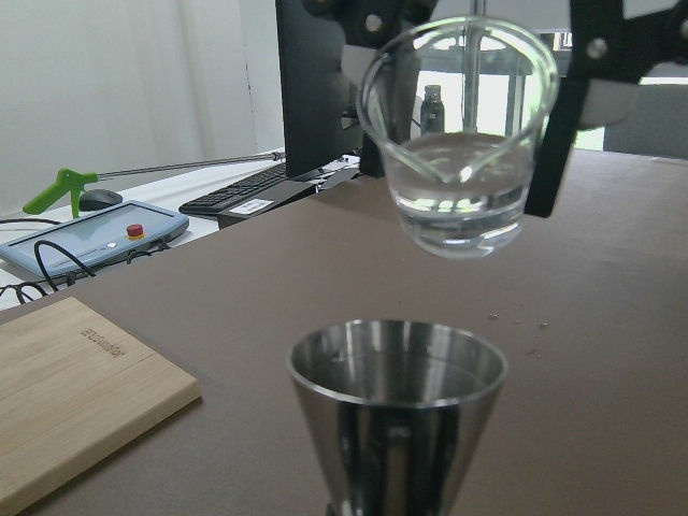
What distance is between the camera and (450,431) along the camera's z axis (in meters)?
0.11

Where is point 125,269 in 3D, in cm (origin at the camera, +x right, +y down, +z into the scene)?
(-28.6, 1.1, 65.1)

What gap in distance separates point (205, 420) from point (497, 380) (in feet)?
1.06

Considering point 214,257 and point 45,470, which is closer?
point 45,470

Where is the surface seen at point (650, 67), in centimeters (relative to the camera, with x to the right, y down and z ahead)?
(8.0, -5.1, 13.0)

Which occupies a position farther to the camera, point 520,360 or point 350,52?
point 520,360

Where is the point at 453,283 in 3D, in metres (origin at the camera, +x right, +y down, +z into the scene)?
(0.125, 0.026, 0.574)

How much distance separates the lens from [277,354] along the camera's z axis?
1.533 feet

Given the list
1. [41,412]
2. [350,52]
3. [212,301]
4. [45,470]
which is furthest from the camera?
[212,301]

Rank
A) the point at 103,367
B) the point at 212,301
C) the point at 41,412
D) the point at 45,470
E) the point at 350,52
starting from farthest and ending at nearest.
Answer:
1. the point at 212,301
2. the point at 103,367
3. the point at 41,412
4. the point at 45,470
5. the point at 350,52

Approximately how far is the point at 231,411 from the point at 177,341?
0.12 meters

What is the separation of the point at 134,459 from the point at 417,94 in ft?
1.09

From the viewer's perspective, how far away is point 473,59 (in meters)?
0.14

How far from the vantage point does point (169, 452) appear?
36.4cm

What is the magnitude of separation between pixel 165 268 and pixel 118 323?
0.13 m

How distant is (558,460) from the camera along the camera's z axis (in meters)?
0.34

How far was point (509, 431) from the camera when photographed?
0.37 metres

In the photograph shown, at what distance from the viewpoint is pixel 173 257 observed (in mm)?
676

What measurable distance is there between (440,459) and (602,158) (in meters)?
1.08

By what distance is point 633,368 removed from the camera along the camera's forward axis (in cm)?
42.4

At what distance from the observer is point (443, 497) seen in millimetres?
120

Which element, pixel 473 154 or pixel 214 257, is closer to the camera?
pixel 473 154

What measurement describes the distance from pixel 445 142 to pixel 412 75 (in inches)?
0.89
